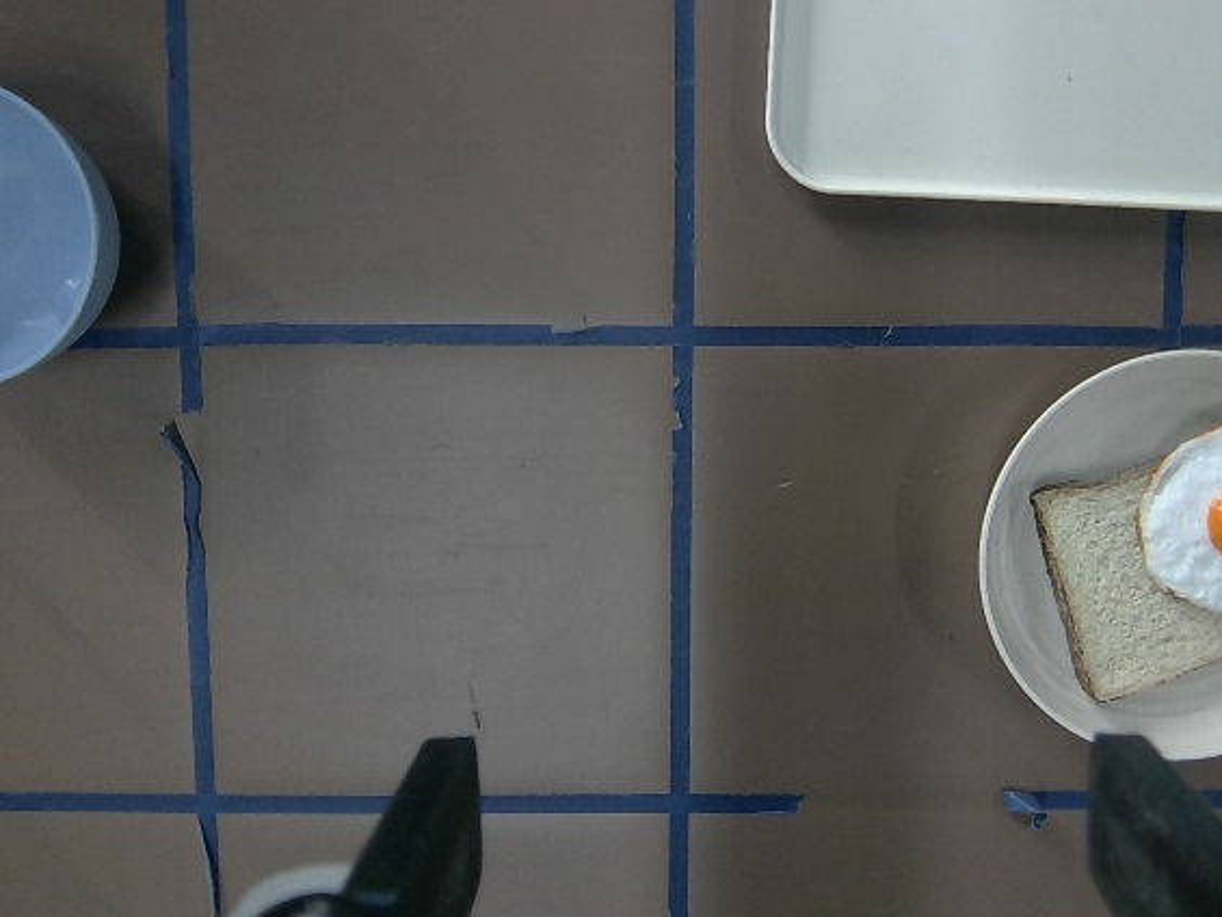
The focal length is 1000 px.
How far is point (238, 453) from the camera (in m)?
0.491
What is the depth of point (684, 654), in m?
0.504
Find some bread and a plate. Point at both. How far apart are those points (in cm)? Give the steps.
Bread: at (1136, 636), depth ≈ 48.7 cm
Plate: at (1117, 420), depth ≈ 48.7 cm
Difference across the image ≈ 10.5 cm
Depth difference = 48.7 - 48.7 = 0.0 cm
Distance = √(difference across the image² + depth difference²) = √(10.5² + 0.0²) = 10.5 cm
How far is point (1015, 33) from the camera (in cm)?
47.8
